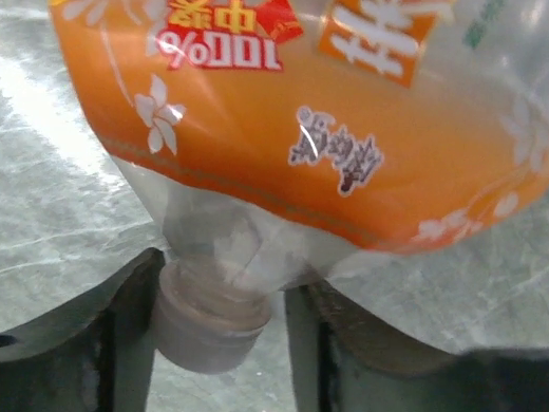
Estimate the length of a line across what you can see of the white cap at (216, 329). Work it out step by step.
Actual size ≈ 2.8 cm
Opposite edges: (155, 305), (253, 344)
Size in pixels = sqrt((253 - 155)^2 + (344 - 305)^2) = 105 px
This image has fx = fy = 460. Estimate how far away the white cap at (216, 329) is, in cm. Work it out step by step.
Distance from the camera = focal length * actual size / size in pixels = 460 * 2.8 / 105 = 12.3 cm
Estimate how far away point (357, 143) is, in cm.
7.7
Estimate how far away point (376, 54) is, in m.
0.075
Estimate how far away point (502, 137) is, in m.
0.080
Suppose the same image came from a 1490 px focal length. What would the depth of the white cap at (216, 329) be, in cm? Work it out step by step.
Distance from the camera = focal length * actual size / size in pixels = 1490 * 2.8 / 105 = 39.7 cm
